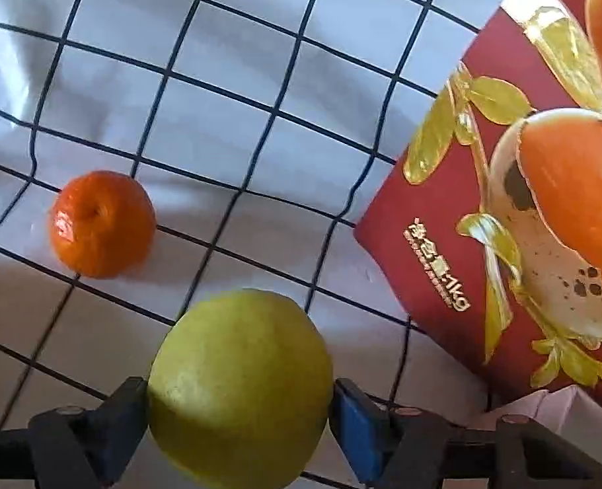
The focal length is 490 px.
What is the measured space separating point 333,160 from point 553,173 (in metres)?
0.10

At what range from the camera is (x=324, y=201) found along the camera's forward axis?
8.71 inches

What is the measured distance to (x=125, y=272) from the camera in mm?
195

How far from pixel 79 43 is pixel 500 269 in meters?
0.18

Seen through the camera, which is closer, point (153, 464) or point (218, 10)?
point (153, 464)

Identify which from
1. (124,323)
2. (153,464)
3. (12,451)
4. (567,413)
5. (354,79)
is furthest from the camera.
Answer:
(354,79)

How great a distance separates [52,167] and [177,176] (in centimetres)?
5.6

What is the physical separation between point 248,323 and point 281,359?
0.040 ft

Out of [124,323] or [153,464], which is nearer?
[153,464]

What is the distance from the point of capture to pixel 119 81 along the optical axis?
184 mm

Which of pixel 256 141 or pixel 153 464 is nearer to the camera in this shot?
pixel 153 464

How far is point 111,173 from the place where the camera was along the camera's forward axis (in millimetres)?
178

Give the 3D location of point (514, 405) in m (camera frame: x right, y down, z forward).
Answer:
(0.084, 0.060, 0.170)

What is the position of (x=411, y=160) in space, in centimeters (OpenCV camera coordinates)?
(4.2, -3.2, 18.0)

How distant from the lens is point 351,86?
0.21 metres

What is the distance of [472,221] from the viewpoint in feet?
0.54

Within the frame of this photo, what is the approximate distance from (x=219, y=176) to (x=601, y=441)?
187 mm

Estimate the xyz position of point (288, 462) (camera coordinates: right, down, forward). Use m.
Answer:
(-0.002, 0.053, 0.111)

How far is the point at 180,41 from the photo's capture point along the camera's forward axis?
0.605 feet

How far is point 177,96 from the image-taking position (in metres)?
0.19

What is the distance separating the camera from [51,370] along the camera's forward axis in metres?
0.17

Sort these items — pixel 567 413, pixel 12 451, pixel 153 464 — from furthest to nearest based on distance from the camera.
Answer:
1. pixel 153 464
2. pixel 567 413
3. pixel 12 451

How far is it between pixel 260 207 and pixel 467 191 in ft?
0.32
